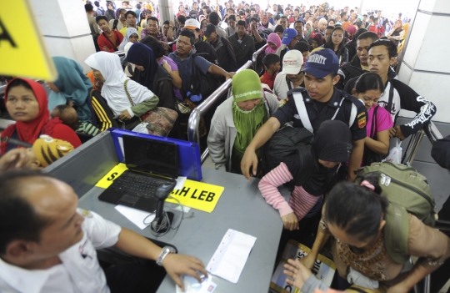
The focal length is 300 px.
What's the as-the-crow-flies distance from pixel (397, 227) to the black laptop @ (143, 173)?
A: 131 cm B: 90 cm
A
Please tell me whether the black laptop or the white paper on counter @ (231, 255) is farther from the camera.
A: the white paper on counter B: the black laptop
B
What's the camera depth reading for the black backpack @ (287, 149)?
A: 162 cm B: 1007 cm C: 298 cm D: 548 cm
A
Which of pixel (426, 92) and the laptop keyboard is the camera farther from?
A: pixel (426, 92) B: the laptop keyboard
A
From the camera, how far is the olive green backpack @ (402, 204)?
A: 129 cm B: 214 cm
A
